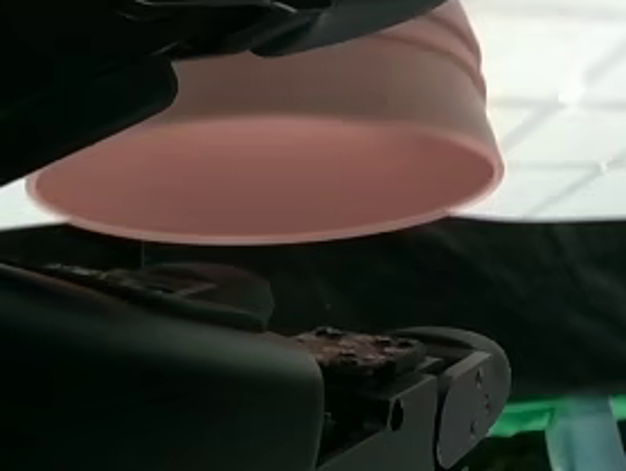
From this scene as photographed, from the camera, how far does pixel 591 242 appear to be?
981mm

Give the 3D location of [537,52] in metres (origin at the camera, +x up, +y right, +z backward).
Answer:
(0.080, 0.098, -0.379)

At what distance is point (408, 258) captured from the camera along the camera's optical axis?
90.8cm

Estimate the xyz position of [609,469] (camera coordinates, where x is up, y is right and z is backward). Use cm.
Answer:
(-25.3, 32.2, -98.4)

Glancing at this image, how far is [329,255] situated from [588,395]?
0.336m

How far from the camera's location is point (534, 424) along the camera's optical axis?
1.038m

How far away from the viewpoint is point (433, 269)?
91.9 centimetres

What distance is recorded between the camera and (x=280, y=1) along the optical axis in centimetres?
9.4

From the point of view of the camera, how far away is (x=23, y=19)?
8.0 centimetres

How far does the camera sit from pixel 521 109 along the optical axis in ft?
1.470

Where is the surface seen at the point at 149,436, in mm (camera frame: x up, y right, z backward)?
(-17, -14, -78)

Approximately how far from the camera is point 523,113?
453mm

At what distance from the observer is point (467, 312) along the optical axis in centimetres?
93.2
